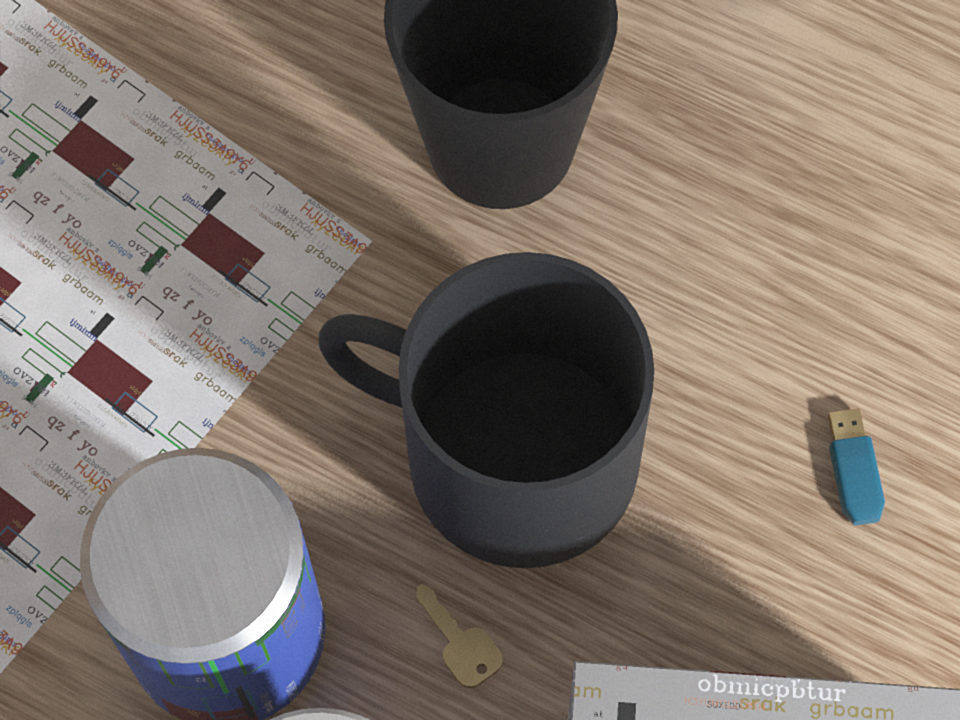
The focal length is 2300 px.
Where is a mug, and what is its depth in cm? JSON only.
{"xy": [514, 404], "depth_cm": 88.6}
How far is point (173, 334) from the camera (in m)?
0.902
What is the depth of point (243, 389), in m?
0.894
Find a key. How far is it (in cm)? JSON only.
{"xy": [462, 644], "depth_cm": 85.3}
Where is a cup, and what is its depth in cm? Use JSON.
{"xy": [501, 78], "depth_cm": 93.7}
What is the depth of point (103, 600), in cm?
75.0
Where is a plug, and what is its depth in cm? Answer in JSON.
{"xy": [855, 468], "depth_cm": 87.0}
